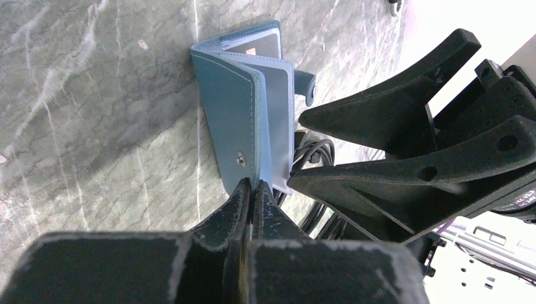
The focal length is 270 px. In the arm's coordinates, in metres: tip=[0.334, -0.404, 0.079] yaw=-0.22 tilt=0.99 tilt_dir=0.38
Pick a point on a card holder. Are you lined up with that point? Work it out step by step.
Card holder: at (250, 82)
Going straight down, the gripper lands at: (187, 156)
Error right in the image ≈ -0.012 m (measured parallel to the ground, though from here the point appears right of the landing spot)
Error up in the image ≈ 0.057 m
Image right, in the arm's axes = (cos(yaw), sin(yaw)) = (cos(-0.22), sin(-0.22)) = (0.976, -0.218)
Image up, in the arm's axes = (-sin(yaw), cos(yaw)) = (0.218, 0.976)
Move = error right × image right + error up × image up = -0.012 × (0.976, -0.218) + 0.057 × (0.218, 0.976) = (0.001, 0.058) m
Goal = tip + move = (0.334, -0.404) + (0.001, 0.058) = (0.335, -0.346) m
Distance to move = √(0.001² + 0.058²) = 0.058 m
Lined up (within 0.02 m)? 0.058 ≥ 0.02, so no
